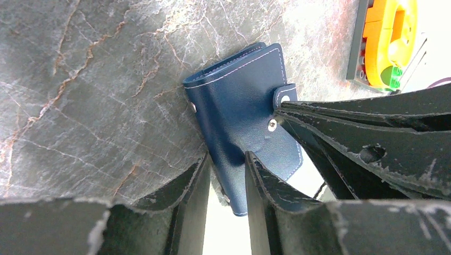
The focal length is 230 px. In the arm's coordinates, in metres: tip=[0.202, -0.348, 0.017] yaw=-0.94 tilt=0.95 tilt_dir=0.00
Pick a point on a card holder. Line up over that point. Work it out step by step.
Card holder: pixel (239, 101)
Spot straight below the gripper: (226, 156)
Gap right in the picture ≈ 0.004 m
Gap up in the picture ≈ 0.036 m
Picture right, in the arm's axes = (cos(yaw), sin(yaw)) = (cos(-0.94), sin(-0.94)) = (0.590, -0.808)
Picture up, in the arm's axes = (-sin(yaw), cos(yaw)) = (0.808, 0.590)
Move = gap right × picture right + gap up × picture up = 0.004 × (0.590, -0.808) + 0.036 × (0.808, 0.590) = (0.031, 0.018) m
New position = tip + move = (0.202, -0.348) + (0.031, 0.018) = (0.233, -0.330) m
Length of the move = √(0.031² + 0.018²) = 0.036 m
Lined up to begin with (within 0.02 m)? 0.036 ≥ 0.02, so no
